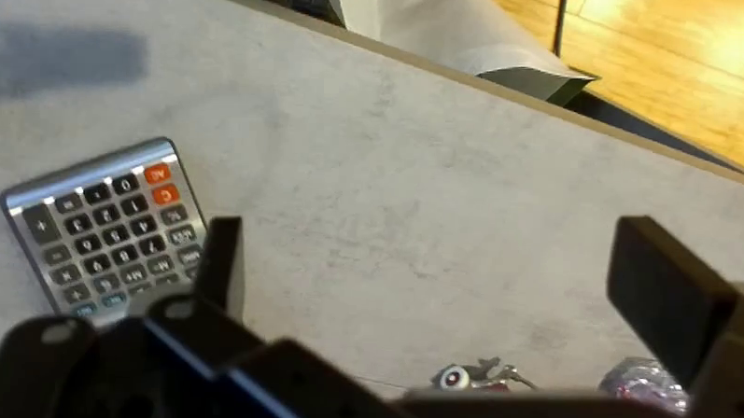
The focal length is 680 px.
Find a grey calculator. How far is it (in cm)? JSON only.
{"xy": [105, 219], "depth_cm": 39.3}
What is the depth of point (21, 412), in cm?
9.1
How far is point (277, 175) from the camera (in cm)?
41.9
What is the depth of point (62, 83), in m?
0.372
